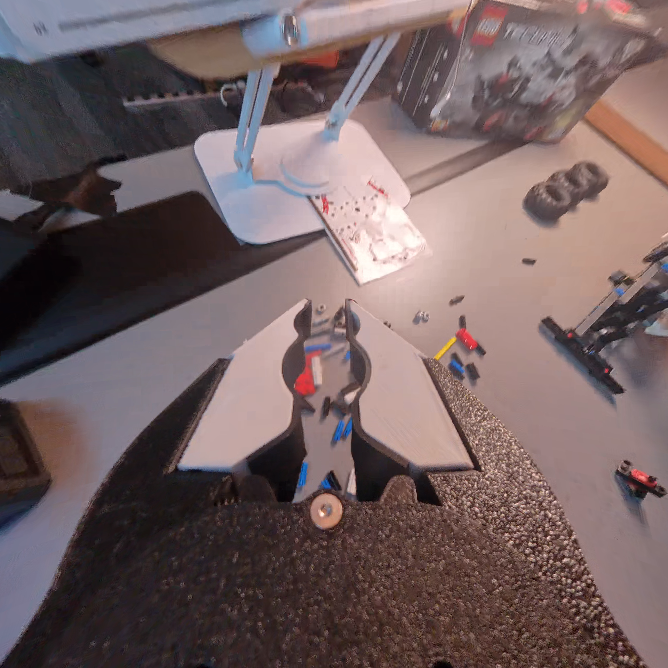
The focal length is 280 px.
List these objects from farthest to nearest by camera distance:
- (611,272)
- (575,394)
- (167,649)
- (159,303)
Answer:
(611,272)
(575,394)
(159,303)
(167,649)

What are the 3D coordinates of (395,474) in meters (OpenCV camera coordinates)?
(0.015, 0.034, 0.068)

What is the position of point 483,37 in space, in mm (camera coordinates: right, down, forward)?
(172, -341, 322)

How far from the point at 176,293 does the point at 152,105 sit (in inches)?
62.99

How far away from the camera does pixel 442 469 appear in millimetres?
64

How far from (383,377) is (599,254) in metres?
0.474

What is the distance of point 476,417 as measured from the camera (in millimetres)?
76

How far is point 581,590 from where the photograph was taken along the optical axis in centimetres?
4.6

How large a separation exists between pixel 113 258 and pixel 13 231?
6.0 centimetres

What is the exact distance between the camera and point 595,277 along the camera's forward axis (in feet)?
1.199

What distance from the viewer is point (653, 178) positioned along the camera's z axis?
0.494 metres

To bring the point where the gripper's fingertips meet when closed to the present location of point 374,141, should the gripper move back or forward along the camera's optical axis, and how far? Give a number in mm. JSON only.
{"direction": "forward", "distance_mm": 235}

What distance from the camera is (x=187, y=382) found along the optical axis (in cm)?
22.3

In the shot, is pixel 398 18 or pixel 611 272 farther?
pixel 611 272

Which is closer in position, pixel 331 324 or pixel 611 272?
pixel 331 324

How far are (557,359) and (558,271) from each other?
0.420 feet

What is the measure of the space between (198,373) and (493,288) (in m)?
0.321

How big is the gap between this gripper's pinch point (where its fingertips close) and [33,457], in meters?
0.213

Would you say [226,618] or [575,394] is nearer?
[226,618]

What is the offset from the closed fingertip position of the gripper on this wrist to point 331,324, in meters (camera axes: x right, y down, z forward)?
(-0.002, 0.005, 0.113)

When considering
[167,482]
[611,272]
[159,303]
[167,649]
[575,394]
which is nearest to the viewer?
[167,649]

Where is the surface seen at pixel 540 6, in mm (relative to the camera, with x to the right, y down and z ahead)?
(226, -359, 307)

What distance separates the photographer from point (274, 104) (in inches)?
57.43

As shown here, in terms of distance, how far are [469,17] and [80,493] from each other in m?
0.566

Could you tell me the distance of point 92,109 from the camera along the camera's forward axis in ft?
3.957

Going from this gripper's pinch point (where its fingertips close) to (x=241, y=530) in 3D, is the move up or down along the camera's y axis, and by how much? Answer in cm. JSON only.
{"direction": "down", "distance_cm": 4.9}

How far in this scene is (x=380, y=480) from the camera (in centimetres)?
7.6
